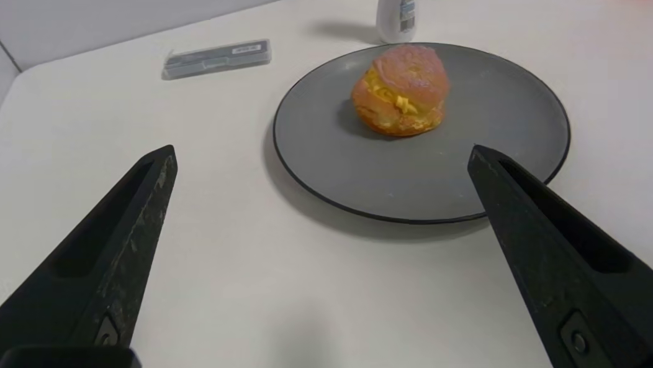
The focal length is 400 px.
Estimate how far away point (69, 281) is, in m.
0.07
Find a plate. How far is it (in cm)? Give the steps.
Pixel: (488, 120)
Opposite edges: (271, 133), (570, 133)
Apparent size = 570 - 271 = 299 px
Physical size ~ 22.0 cm
Distance from the camera = focal length * physical size / apparent size = 400 * 22.0 / 299 = 29.4 cm
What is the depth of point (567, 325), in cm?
7.9
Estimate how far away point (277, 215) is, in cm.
29.9
